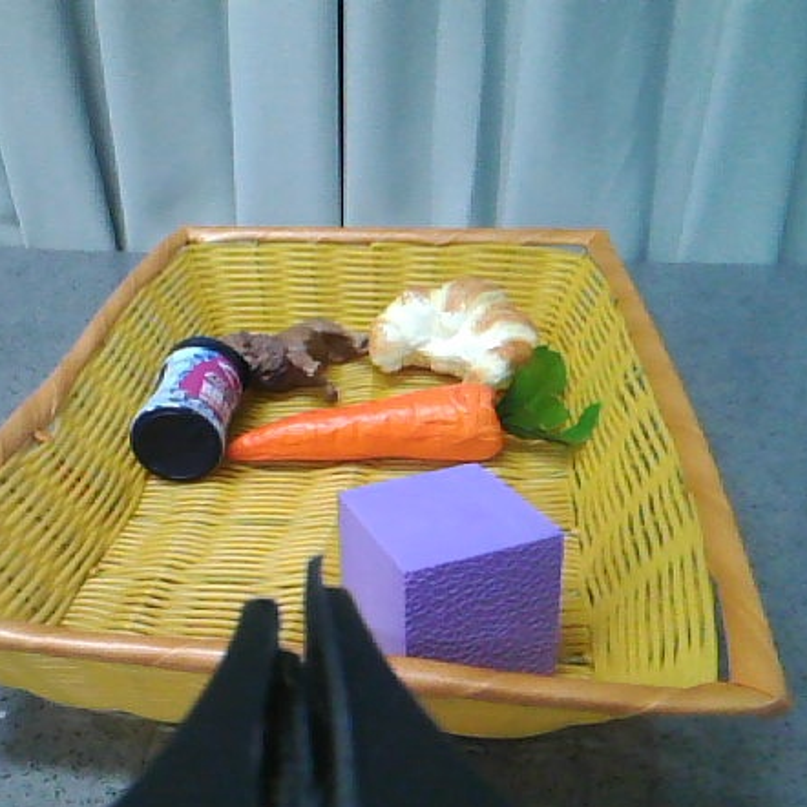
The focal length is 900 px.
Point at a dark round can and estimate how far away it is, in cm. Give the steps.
Position in the image: (181, 424)
Opposite edges: (156, 391), (227, 427)
Size in pixels = √((227 - 156)² + (427 - 391)²) = 80 px
Real size ≈ 3.9 cm
Distance = focal length × real size / size in pixels = 900 × 3.9 / 80 = 43.9 cm
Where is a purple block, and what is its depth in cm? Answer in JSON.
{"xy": [453, 557], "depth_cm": 29.1}
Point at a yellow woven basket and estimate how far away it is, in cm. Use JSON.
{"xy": [83, 579], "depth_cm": 39.2}
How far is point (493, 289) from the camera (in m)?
0.523
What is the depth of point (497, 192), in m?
0.701
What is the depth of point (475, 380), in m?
0.487
